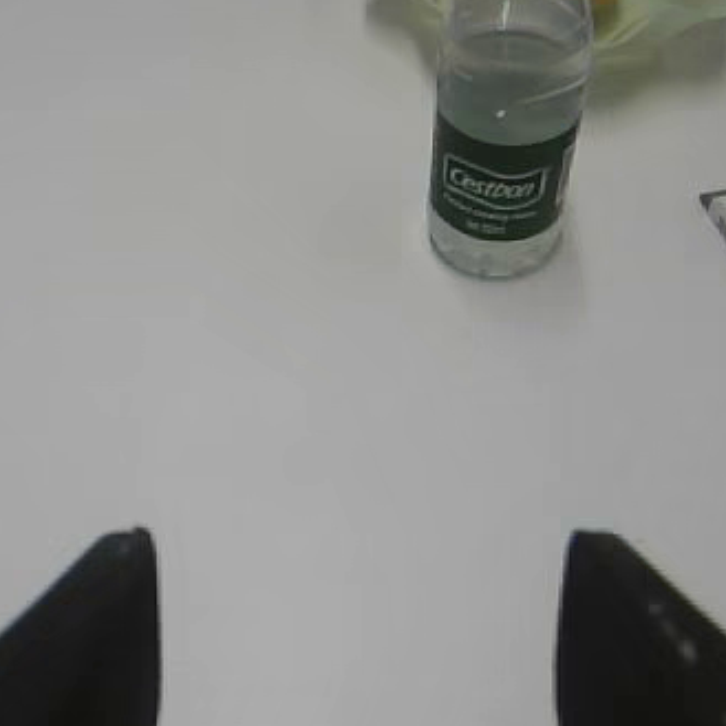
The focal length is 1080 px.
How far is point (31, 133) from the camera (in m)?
0.542
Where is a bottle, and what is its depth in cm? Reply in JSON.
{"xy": [515, 47], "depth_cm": 39.3}
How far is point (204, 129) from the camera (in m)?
0.544
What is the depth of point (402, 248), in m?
0.489
